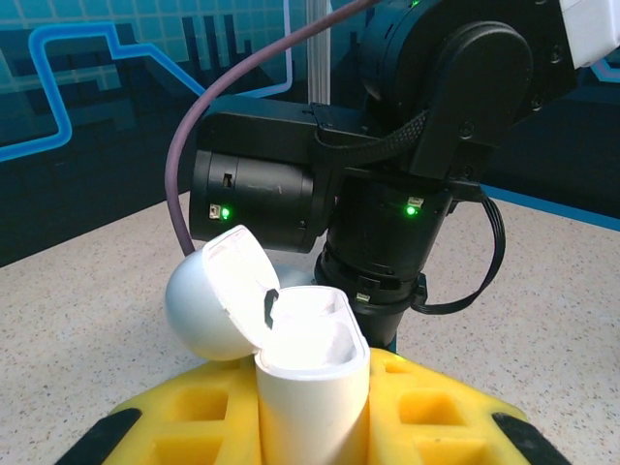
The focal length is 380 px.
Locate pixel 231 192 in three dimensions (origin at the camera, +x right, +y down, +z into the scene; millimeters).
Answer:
(-33, -17, 160)

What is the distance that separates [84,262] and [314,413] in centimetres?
57.5

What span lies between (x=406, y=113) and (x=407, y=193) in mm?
36

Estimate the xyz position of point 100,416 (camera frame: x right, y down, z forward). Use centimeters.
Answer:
(-18.7, 16.4, 33.3)

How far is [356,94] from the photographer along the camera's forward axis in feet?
2.778

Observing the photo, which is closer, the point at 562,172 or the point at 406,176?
the point at 406,176

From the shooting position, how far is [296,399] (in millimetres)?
60

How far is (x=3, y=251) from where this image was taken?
0.530 m

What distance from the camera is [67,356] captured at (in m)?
0.390

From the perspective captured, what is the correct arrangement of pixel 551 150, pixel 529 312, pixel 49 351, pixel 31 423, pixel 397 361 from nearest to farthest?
pixel 397 361 → pixel 31 423 → pixel 49 351 → pixel 529 312 → pixel 551 150

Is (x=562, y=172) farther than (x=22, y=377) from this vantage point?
Yes

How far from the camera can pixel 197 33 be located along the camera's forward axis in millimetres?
647

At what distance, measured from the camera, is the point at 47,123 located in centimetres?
52.5

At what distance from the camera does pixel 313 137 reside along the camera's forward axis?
15.5 cm

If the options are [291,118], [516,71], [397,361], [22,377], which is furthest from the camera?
[22,377]

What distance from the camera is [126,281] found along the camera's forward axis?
0.497 meters

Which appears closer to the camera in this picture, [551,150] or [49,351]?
[49,351]

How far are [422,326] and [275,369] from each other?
15.07 inches

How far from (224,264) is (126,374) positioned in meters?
0.369

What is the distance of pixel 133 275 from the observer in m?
0.507

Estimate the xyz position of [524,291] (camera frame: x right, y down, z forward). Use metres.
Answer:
(0.263, 0.072, 0.458)

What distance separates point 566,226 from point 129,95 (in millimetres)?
719

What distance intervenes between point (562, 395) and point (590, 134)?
0.455 metres
